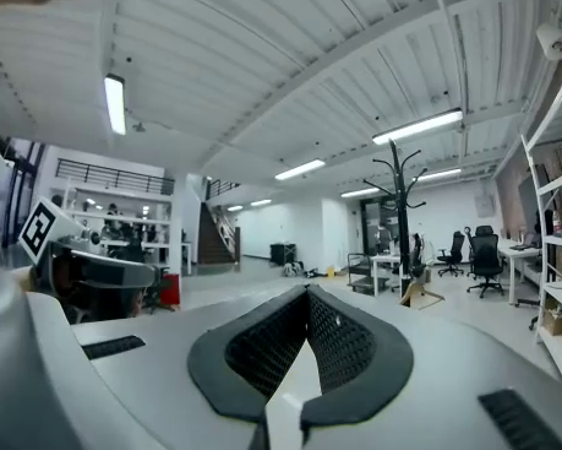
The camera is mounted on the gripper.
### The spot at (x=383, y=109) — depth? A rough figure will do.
About 2.00 meters.

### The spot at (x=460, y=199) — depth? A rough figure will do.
About 3.99 meters.

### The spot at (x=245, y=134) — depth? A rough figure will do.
About 2.51 meters.

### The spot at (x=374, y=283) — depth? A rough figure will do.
About 3.31 meters.

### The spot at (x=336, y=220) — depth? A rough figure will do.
About 5.48 meters.

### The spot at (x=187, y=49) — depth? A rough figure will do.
About 1.23 meters.

